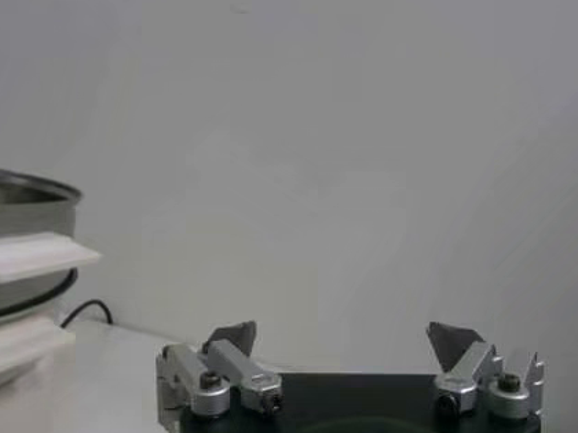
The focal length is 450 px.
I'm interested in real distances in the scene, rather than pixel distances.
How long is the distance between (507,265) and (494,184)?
0.101 metres

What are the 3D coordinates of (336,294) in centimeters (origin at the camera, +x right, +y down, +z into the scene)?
(6.4, 10.4, 59.3)

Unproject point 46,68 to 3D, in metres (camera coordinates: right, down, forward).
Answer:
(-0.355, -0.217, 0.689)

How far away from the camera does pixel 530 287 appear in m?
0.528

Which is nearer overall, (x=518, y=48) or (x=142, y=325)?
(x=518, y=48)

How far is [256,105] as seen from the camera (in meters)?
0.611

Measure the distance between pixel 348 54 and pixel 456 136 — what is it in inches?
6.74

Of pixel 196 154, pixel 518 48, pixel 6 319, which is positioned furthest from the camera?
pixel 196 154

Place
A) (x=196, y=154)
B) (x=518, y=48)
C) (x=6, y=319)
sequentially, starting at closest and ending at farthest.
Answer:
(x=6, y=319), (x=518, y=48), (x=196, y=154)

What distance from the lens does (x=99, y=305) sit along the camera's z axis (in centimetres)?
68.0

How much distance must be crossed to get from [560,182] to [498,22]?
20.3cm

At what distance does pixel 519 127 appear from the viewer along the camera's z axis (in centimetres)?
51.9

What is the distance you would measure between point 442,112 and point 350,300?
0.874ft

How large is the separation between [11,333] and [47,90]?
50.4 centimetres

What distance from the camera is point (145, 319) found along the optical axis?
66.7 centimetres

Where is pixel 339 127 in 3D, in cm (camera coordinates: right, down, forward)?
(6.6, -11.5, 58.1)

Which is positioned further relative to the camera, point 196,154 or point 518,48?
point 196,154

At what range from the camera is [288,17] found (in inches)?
23.30

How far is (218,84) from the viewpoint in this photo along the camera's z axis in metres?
0.624

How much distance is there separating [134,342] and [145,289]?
0.254 ft

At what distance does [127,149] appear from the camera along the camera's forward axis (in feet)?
2.175

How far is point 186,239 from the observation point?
0.645 metres
